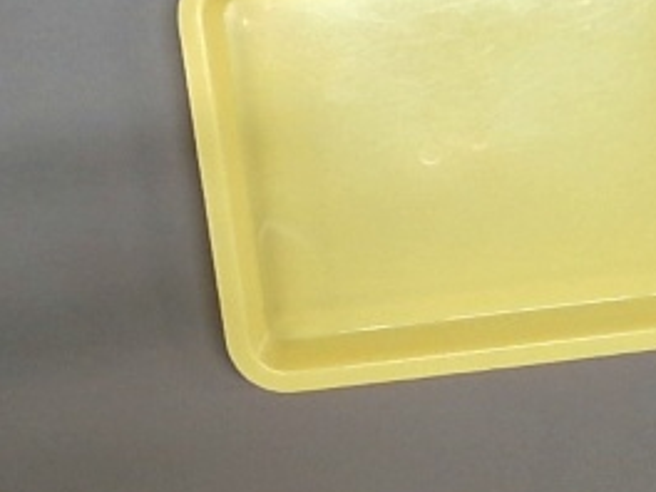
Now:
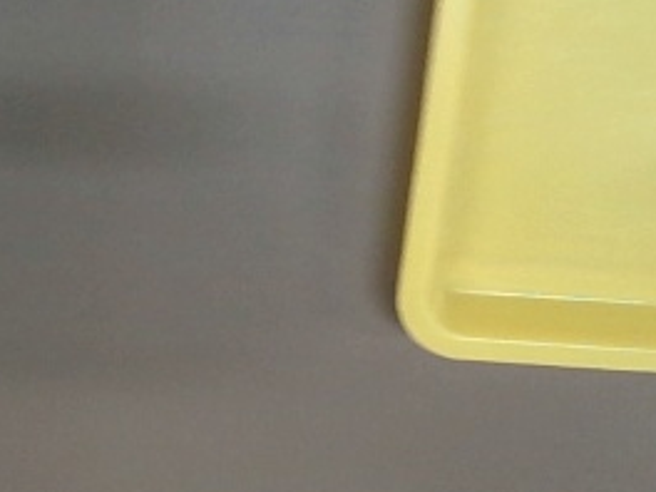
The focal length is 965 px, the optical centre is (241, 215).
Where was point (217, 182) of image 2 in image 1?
[71, 284]
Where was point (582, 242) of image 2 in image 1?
[375, 278]
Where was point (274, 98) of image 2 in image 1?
[98, 208]
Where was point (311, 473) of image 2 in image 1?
out of view
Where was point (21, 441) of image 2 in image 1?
out of view
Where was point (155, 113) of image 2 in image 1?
[11, 237]
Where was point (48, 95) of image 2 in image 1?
out of view
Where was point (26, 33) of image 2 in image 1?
out of view
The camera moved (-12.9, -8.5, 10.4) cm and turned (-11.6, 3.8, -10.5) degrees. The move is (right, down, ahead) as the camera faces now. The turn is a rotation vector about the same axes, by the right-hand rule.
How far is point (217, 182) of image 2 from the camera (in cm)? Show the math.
In image 1: (71, 284)
Lens distortion: small
Corrected for the turn = (71, 284) rotated by (11.6, -3.8, 10.5) degrees = (10, 49)
Parallax in x = 10 - 217 = -207 px
Pixels from centre = 10 - 241 = -231 px
Depth = (focal length × move right - pixels from centre × move ahead) / parallax = (965 × (-12.9) - (-231) × 10.4) / (-207) = (-12448.5 - (-2402.4)) / (-207) = -10046.1 / (-207) = 48.5 cm
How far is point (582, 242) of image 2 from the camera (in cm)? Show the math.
In image 1: (375, 278)
Lens distortion: small
Corrected for the turn = (375, 278) rotated by (11.6, -3.8, 10.5) degrees = (315, 101)
Parallax in x = 315 - 582 = -267 px
Pixels from centre = 315 - 241 = 74 px
Depth = (focal length × move right - pixels from centre × move ahead) / parallax = (965 × (-12.9) - 74 × 10.4) / (-267) = (-12448.5 - 769.6) / (-267) = -13218.1 / (-267) = 49.5 cm
